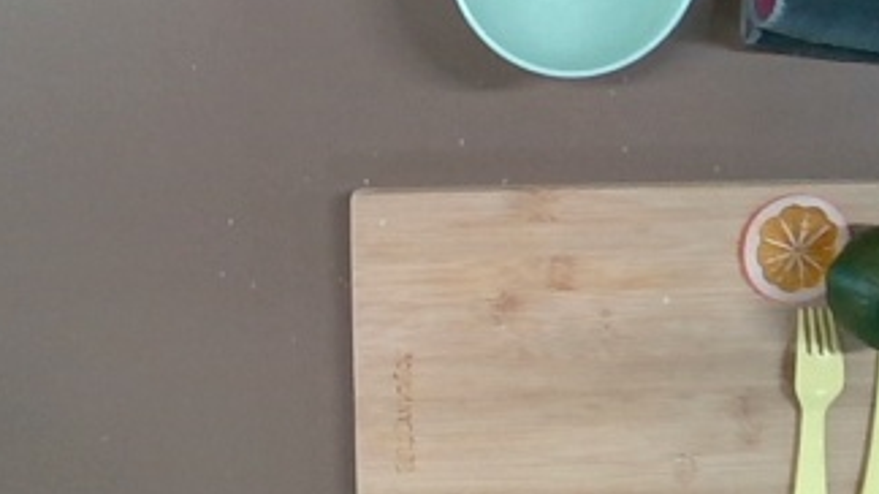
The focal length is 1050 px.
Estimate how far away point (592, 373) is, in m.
0.56
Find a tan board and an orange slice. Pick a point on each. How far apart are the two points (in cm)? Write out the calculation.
Tan board: at (573, 362), depth ≈ 55.9 cm
Orange slice: at (790, 245), depth ≈ 54.5 cm
Gap across the image ≈ 12.7 cm
Depth gap = 55.9 - 54.5 = 1.4 cm
Total distance = sqrt(gap across the image^2 + depth gap^2) = sqrt(12.7^2 + 1.4^2) = 12.8 cm
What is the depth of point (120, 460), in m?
0.58
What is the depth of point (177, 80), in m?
0.55
